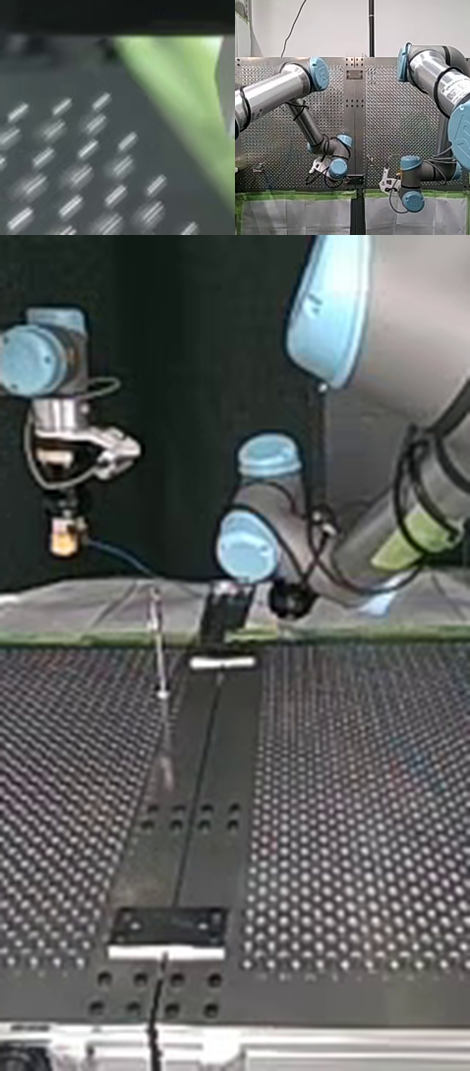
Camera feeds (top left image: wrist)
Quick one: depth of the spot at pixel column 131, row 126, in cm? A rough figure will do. 26 cm.
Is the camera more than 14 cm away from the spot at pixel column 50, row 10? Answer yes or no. No.
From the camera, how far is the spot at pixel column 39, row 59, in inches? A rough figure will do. 10 in.
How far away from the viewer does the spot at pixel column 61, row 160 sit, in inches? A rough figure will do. 9 in.
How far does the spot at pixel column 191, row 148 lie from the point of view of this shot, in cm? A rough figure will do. 27 cm.
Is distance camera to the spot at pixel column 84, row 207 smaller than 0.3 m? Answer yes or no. Yes.
